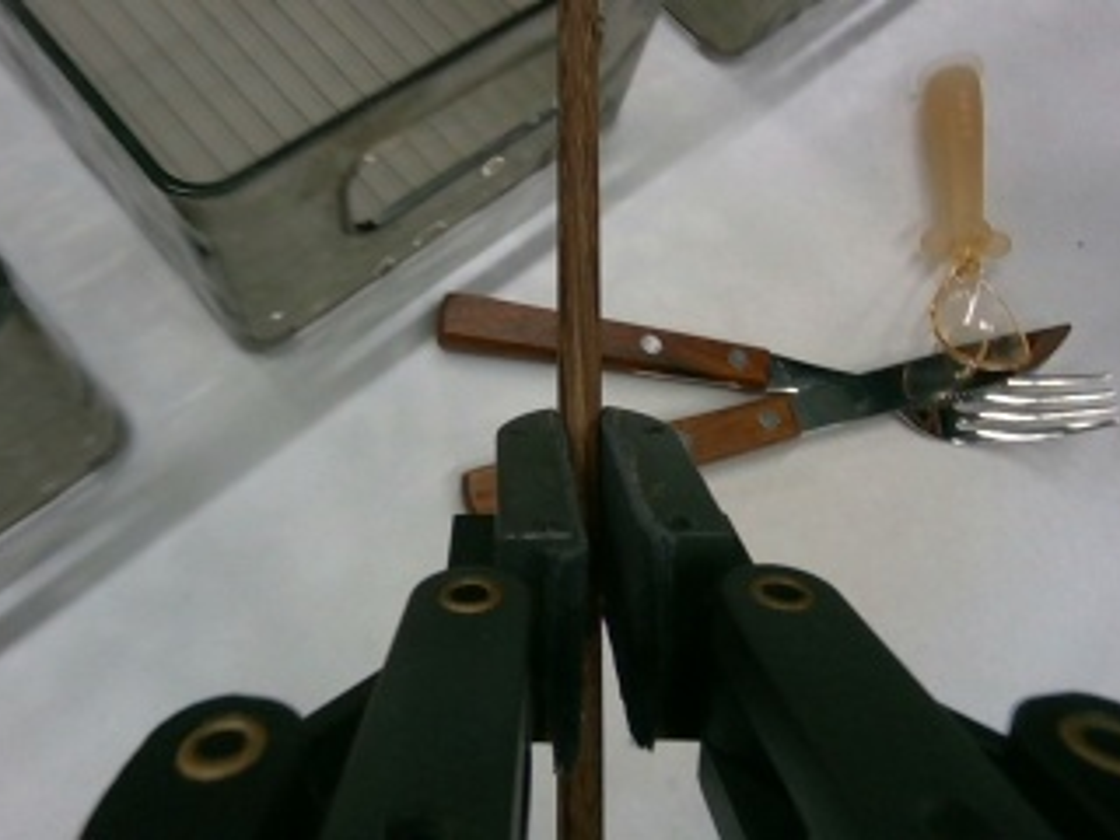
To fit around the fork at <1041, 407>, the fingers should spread 19 millimeters.
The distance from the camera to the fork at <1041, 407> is 244 millimeters.
